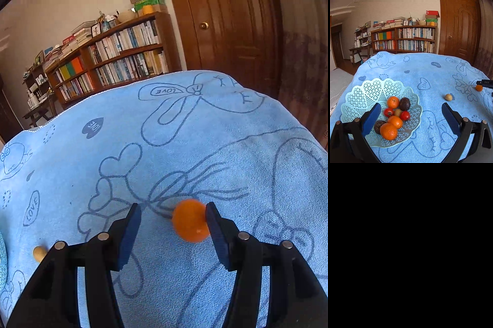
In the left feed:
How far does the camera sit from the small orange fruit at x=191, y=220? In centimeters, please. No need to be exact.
around 13cm

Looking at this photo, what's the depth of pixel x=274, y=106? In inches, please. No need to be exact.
around 8in

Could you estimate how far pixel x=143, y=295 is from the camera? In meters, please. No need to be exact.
around 0.11m

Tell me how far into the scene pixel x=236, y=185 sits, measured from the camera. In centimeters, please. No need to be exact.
around 16cm

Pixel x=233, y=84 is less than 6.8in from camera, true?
no

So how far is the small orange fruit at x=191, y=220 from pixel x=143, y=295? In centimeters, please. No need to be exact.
around 9cm

